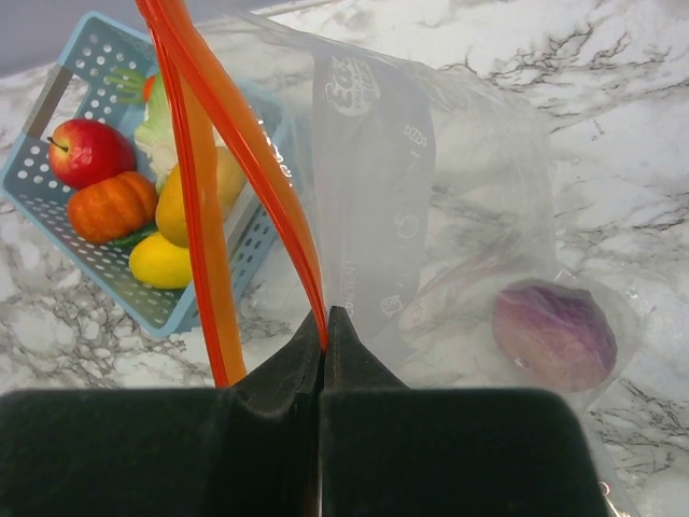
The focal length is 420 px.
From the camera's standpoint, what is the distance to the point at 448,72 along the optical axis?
0.365 metres

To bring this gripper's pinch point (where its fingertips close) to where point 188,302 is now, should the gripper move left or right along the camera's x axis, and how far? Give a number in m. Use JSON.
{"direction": "left", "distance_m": 0.116}

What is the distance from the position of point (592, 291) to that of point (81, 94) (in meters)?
0.618

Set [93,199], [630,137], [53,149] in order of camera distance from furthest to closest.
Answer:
[53,149]
[93,199]
[630,137]

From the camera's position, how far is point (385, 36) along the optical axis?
15.47 inches

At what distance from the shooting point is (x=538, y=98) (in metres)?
0.335

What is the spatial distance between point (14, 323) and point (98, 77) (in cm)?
32.3

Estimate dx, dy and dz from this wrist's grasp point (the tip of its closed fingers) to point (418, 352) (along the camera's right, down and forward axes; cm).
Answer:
(6.3, 5.4, 19.1)

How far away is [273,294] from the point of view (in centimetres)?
39.6

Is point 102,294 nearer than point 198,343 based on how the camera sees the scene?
No

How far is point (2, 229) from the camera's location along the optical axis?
0.560 meters

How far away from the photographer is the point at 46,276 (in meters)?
0.515

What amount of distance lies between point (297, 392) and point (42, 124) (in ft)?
1.671

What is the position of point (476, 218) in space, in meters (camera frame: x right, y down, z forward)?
(0.104, -0.034, 0.339)

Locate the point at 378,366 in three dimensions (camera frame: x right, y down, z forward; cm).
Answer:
(0.7, 2.3, 9.2)

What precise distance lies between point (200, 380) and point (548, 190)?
35.5 centimetres

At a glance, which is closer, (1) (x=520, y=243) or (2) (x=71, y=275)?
(1) (x=520, y=243)

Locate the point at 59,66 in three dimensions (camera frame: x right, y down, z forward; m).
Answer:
(-0.295, -0.200, 0.429)

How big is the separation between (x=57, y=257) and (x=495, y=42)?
0.537m

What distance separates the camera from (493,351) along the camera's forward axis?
0.320 meters

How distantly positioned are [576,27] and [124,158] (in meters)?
0.448

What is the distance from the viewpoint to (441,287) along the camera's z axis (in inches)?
13.41

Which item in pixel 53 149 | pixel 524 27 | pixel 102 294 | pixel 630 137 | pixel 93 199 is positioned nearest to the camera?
pixel 630 137

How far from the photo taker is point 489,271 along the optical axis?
329 mm

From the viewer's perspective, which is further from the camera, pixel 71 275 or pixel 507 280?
pixel 71 275

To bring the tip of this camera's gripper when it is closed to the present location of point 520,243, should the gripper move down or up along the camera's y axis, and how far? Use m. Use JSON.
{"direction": "up", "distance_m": 0.033}

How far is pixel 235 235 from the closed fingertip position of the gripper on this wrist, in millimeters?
197
